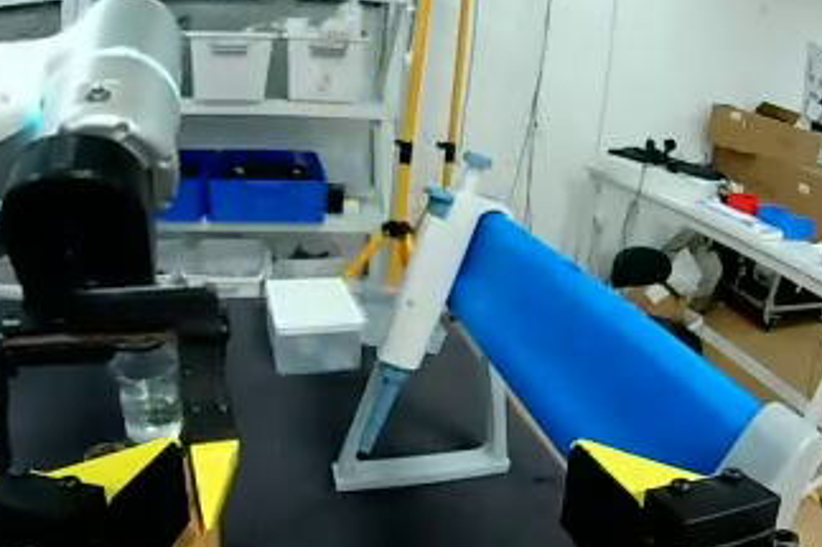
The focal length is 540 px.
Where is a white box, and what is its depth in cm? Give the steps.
Location: (314, 319)
Edge pixels: (270, 328), (361, 323)
Apparent size = sqrt((361 - 270)^2 + (328 - 323)^2) = 91 px
Actual size ≈ 10.4 cm
Depth = focal length * actual size / apparent size = 540 * 10.4 / 91 = 61.7 cm
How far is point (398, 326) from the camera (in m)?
0.342
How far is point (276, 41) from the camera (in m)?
1.716
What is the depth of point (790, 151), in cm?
268.2
